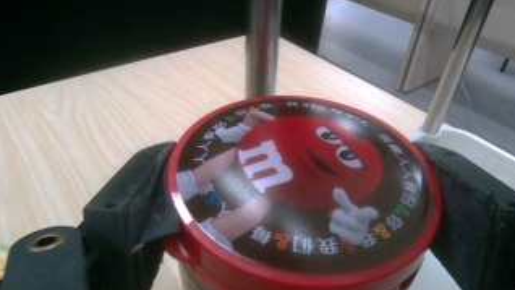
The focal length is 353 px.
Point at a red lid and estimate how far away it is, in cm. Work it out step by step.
Position in the image: (298, 180)
Endpoints: (172, 198), (439, 209)
Span in pixels = √((439 − 172)² + (209 − 198)²) = 267 px
True span ≈ 5.6 cm
Distance from the camera = focal length × true span ÷ span in pixels = 353 × 5.6 ÷ 267 = 7.4 cm
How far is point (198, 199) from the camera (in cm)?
7.2
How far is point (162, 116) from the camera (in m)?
0.393
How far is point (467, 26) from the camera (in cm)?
20.9
